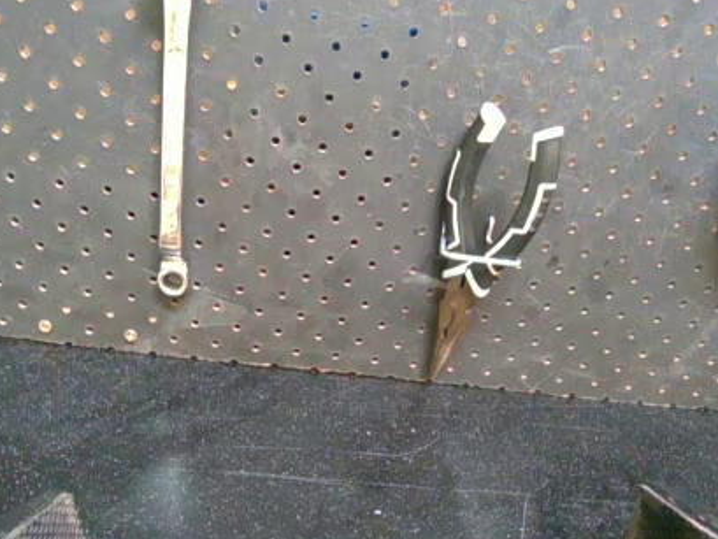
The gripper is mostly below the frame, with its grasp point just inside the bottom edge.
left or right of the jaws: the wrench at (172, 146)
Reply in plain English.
Aligning the TCP with the wrench at (172, 146) requires a shift to the left.

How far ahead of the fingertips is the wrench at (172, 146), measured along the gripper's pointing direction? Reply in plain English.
The fingertips would draw level with the wrench at (172, 146) after a forward move of 23.8 cm.

